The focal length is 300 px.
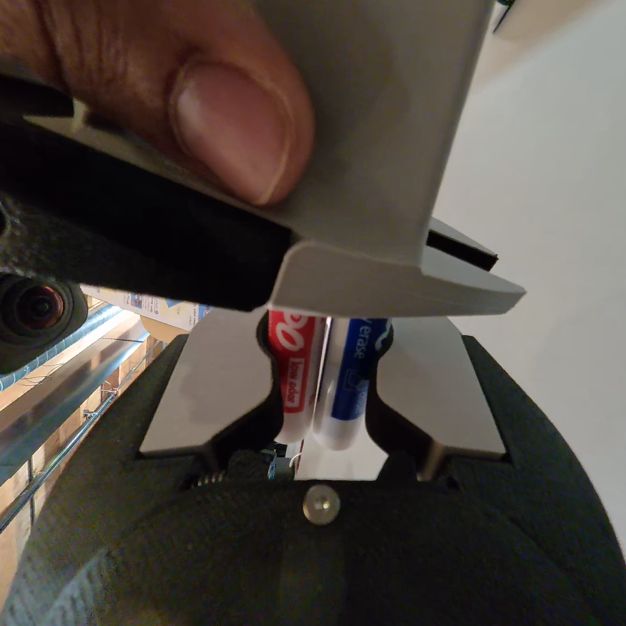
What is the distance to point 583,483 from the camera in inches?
2.20

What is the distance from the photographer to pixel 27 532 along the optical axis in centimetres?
391.8

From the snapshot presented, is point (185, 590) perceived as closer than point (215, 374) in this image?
Yes

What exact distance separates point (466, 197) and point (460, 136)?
0.195 feet

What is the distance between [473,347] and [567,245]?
0.342ft

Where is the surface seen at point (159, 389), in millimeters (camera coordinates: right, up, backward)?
(-38, -18, -78)

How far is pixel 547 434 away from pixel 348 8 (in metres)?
0.084

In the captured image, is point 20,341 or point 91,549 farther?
point 20,341

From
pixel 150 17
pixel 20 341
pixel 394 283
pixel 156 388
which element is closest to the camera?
pixel 150 17

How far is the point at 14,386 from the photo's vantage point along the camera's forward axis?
3.109 m

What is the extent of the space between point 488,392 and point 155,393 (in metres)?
0.082

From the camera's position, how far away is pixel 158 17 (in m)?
0.031

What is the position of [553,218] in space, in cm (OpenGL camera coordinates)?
(12.5, 4.9, -14.8)

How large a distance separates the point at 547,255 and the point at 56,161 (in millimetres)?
191

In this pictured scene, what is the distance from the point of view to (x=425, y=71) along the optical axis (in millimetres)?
38

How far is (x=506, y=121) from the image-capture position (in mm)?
187

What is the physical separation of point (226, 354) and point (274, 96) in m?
0.067

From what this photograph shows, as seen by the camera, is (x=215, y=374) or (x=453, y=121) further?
(x=215, y=374)

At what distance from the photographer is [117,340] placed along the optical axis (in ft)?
14.662

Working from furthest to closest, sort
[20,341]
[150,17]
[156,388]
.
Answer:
[20,341], [156,388], [150,17]

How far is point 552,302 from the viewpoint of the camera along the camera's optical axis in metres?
0.145

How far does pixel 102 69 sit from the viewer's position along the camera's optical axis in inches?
1.30

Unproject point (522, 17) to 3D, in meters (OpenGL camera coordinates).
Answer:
(0.138, 0.195, -0.182)
